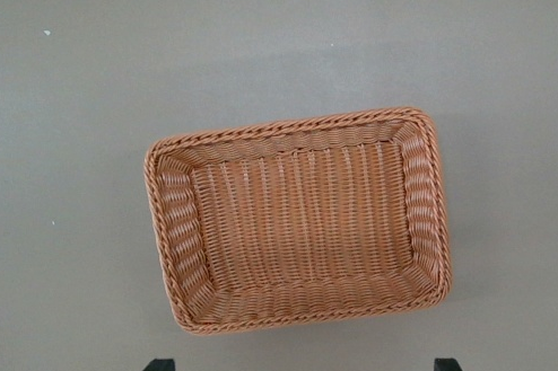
For the brown basket, the width is 13.0 inches.
From the lens, the brown basket is about 22.3 inches away.
